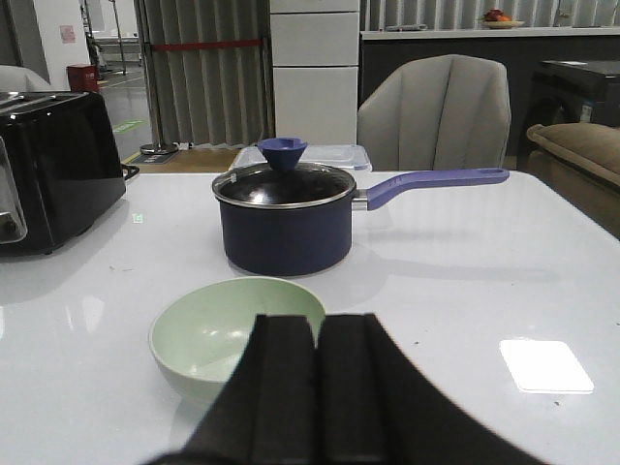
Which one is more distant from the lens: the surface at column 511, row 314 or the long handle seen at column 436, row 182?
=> It's the long handle seen at column 436, row 182.
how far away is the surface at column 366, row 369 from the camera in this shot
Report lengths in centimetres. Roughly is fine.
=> Estimated at 10 cm.
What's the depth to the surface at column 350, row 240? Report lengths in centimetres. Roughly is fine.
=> It's about 60 cm away.
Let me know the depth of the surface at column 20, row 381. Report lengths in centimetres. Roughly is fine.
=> Somewhere near 40 cm.
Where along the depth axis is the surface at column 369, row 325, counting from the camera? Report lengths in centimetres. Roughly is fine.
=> Approximately 11 cm.
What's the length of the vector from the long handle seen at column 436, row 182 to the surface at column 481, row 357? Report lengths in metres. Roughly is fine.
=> 0.24 m
